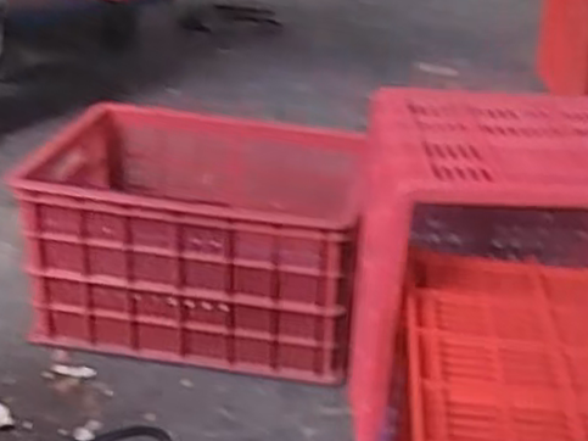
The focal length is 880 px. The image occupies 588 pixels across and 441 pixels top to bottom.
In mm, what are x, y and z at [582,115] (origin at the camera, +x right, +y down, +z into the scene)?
(325, -118, 961)

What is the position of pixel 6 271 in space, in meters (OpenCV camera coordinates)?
(-0.519, 0.090, 1.694)

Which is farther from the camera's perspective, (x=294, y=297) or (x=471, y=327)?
(x=294, y=297)

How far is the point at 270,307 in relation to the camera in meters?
1.23

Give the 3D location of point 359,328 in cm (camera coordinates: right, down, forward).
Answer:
(9.1, 14.5, 119.8)

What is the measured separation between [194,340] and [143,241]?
0.542ft

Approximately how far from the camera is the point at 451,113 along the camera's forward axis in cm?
95.9

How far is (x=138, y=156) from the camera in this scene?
1527 mm

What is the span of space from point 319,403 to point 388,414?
347mm

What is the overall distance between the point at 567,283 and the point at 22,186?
0.74m

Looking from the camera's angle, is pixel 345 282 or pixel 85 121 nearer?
pixel 345 282

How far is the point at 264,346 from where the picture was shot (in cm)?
126.8

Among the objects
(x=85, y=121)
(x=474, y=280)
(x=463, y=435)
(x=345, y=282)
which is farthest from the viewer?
(x=85, y=121)

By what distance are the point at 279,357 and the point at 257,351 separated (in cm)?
3.2

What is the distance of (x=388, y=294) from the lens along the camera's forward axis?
911mm

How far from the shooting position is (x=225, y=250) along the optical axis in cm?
120.1

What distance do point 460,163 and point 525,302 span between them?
153mm

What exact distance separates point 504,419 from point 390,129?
335 millimetres

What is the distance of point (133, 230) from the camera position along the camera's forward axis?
48.21 inches

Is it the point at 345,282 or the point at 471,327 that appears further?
the point at 345,282

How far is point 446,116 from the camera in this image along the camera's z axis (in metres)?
0.95

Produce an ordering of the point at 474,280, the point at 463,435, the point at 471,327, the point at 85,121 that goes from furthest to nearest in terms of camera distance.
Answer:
the point at 85,121 > the point at 474,280 > the point at 471,327 > the point at 463,435

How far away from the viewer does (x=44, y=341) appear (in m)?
1.33
